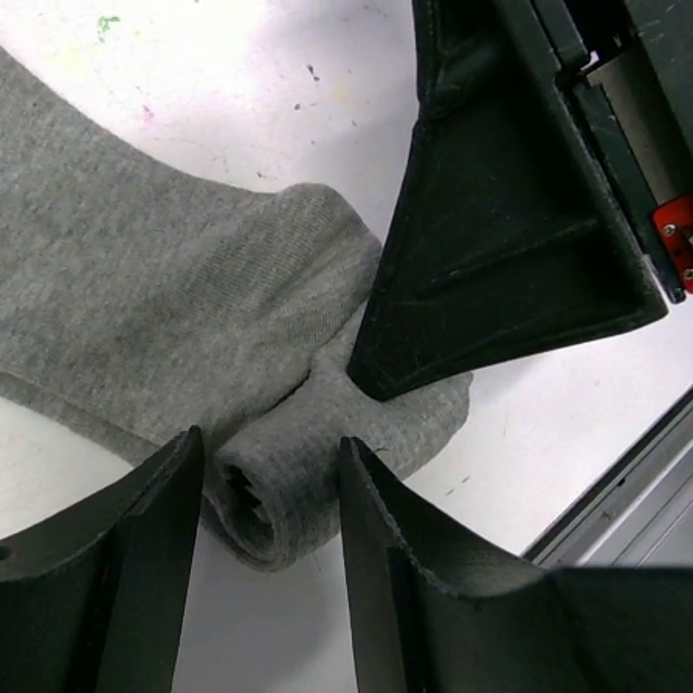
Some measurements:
1. Would the grey knitted sock remain out ahead of the end effector after it moves 30 millimeters forward? True or false?
true
